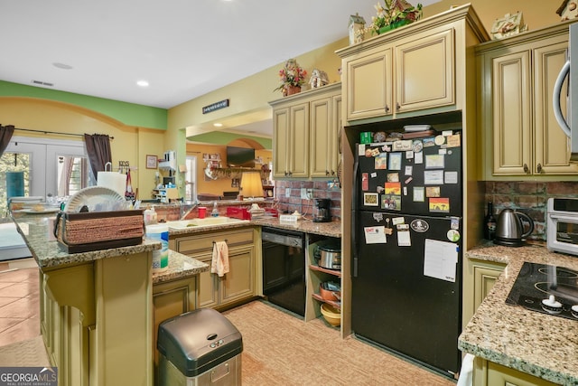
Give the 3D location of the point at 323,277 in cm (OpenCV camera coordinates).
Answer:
(35, 85, 296)

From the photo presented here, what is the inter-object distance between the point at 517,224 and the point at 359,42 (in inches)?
71.1

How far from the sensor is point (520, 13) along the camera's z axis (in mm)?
2018

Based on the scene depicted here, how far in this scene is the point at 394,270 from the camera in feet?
7.35

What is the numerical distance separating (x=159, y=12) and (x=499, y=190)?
3.35m

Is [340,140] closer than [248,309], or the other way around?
[340,140]

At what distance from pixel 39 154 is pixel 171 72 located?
2966 mm

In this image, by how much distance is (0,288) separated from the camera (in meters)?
3.73

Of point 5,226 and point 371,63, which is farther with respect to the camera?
point 5,226

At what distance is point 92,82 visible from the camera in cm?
457

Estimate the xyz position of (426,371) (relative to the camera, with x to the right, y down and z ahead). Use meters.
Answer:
(0.99, 1.27, 2.11)

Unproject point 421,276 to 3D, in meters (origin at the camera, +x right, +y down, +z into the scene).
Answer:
(0.95, 0.59, 2.10)

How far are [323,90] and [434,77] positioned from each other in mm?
1197

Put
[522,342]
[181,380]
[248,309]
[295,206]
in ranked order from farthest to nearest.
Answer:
[295,206]
[248,309]
[181,380]
[522,342]

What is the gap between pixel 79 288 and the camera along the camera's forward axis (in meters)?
1.31

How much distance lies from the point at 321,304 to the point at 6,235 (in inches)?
190

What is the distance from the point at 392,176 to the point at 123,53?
11.5 feet

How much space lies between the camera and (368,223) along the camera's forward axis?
2377 millimetres

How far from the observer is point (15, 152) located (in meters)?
4.90

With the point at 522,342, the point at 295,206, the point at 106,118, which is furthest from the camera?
the point at 106,118

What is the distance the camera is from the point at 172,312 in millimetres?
1619

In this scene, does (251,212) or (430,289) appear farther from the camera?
(251,212)

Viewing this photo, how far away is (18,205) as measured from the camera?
3.71 metres
